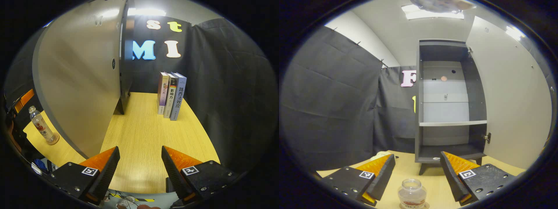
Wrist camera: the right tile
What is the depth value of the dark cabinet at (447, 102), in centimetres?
Close to 70.8 centimetres.
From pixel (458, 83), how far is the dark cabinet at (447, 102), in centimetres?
Close to 21.9 centimetres.
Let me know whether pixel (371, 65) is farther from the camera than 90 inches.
no
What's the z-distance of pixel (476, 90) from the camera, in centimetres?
The camera is 50.7 centimetres from pixel (476, 90).
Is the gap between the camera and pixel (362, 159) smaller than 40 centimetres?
no
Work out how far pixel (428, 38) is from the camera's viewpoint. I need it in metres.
Roughly 1.693 metres from the viewpoint.
